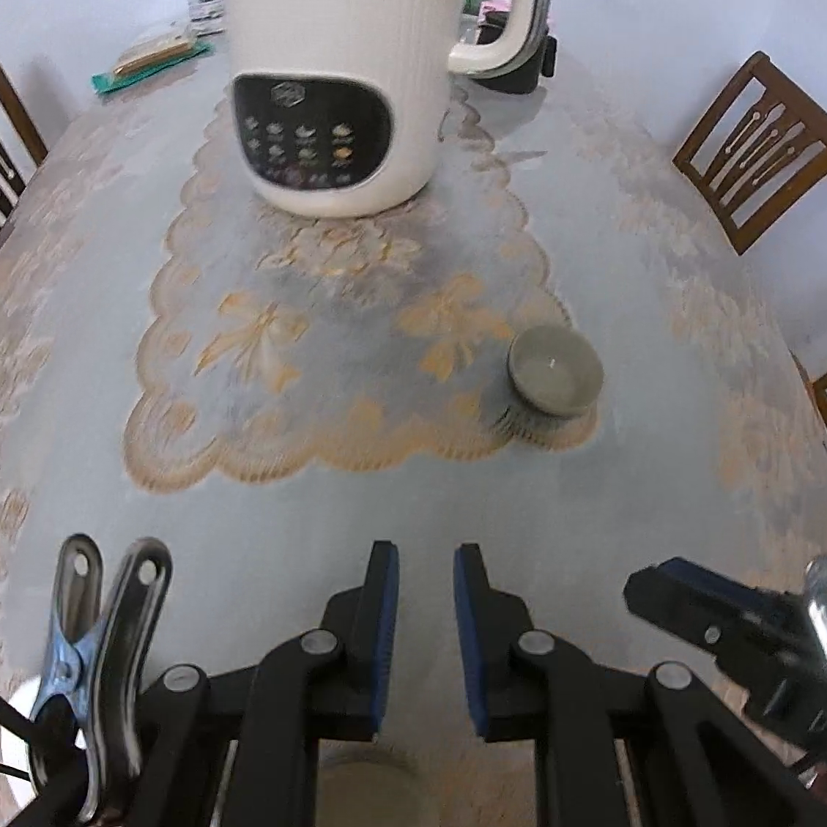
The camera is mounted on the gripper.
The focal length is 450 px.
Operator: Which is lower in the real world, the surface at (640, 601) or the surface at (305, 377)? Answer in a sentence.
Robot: It's the surface at (305, 377).
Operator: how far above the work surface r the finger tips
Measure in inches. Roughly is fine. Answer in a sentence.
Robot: The drop is 4 inches.
